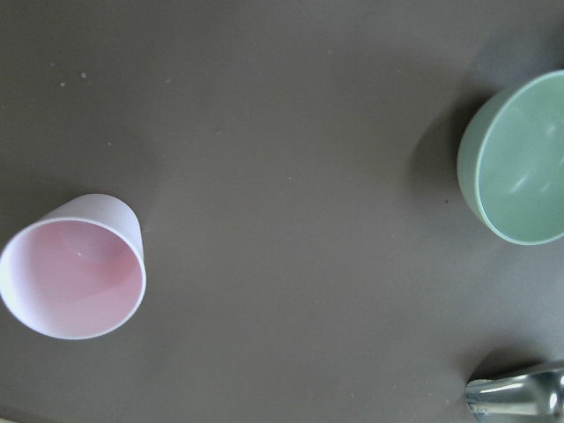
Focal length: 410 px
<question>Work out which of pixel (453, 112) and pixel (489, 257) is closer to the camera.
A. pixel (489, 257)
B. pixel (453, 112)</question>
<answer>B. pixel (453, 112)</answer>
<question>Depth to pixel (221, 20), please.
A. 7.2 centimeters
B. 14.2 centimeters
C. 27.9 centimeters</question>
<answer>C. 27.9 centimeters</answer>
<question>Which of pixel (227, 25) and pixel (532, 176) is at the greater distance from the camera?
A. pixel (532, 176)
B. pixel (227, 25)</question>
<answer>A. pixel (532, 176)</answer>
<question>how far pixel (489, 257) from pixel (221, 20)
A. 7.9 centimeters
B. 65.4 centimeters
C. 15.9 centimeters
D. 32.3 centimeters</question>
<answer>D. 32.3 centimeters</answer>
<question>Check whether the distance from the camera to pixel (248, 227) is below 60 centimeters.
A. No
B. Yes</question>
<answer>B. Yes</answer>
